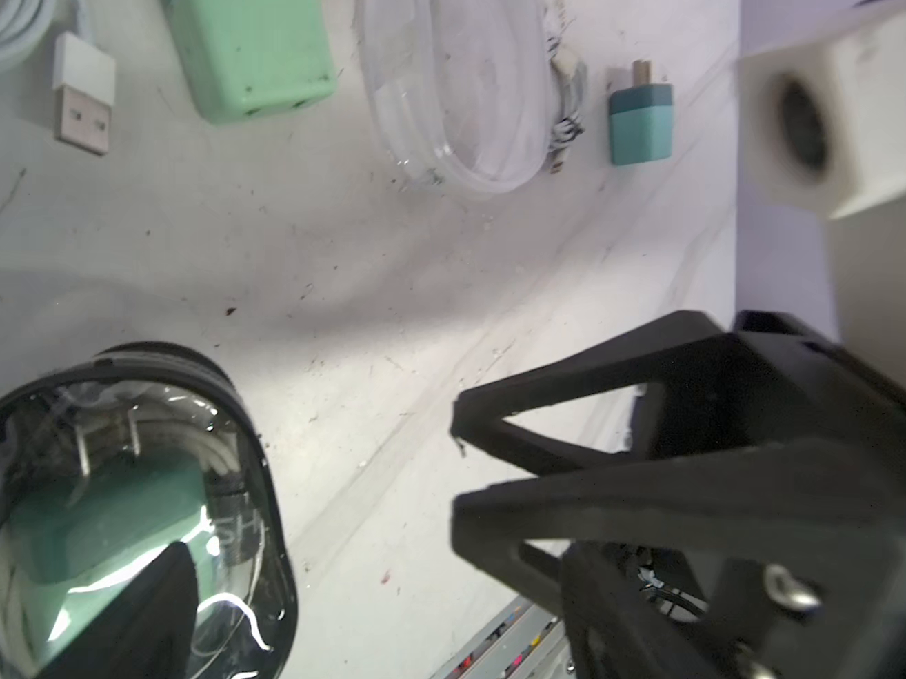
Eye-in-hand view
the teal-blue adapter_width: 4.3 cm
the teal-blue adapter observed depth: 30.4 cm
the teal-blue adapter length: 6.5 cm
